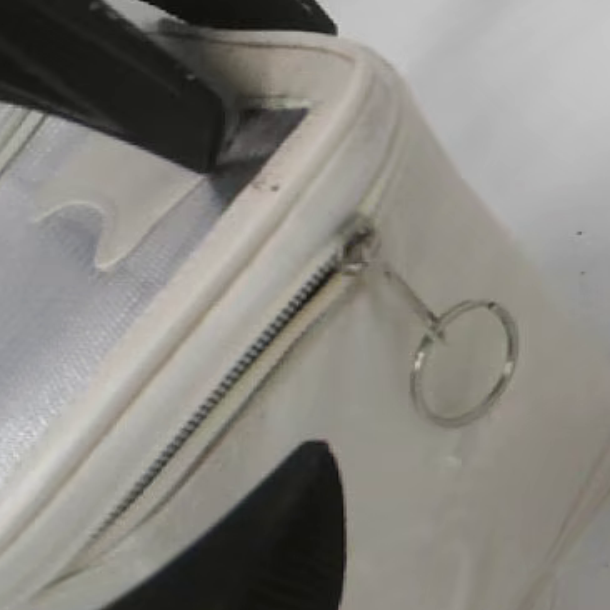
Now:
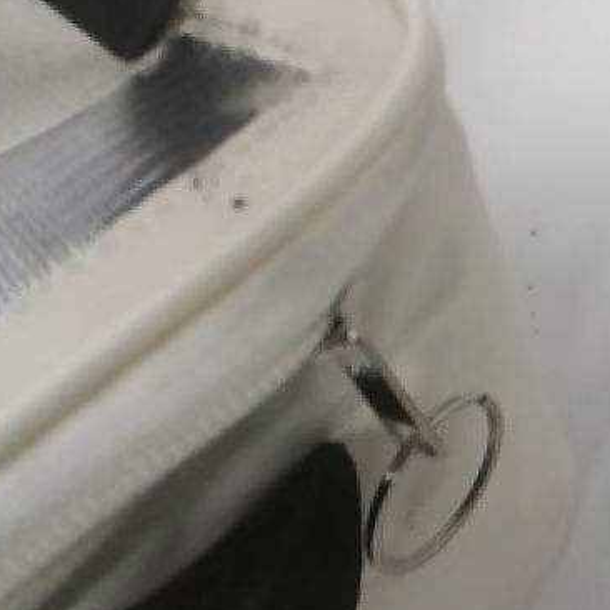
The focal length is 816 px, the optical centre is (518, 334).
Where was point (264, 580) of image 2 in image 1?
on the gripper
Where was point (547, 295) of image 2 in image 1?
[589, 272]
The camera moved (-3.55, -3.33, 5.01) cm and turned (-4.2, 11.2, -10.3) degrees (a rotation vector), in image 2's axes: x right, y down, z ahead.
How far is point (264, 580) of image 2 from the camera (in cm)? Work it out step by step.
Same point in image 1: it moves with the camera, so can't triangulate
Depth by eye ≈ 8.3 cm
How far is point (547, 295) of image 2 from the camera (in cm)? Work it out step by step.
Same point in image 1: (589, 272)
Lens distortion: small
Without the rotation = (589, 272) rotated by (4.2, -11.2, 10.3) degrees = (445, 211)
Disparity in x = 445 - 547 = -102 px
Pixels from centre = 445 - 518 = -73 px
Depth = (focal length · move right - pixels from centre · move ahead) / disparity = (816 · (-3.55) - (-73) · 5.01) / (-102) = (-2896.8 - (-365.73)) / (-102) = -2531.07 / (-102) = 24.8 cm
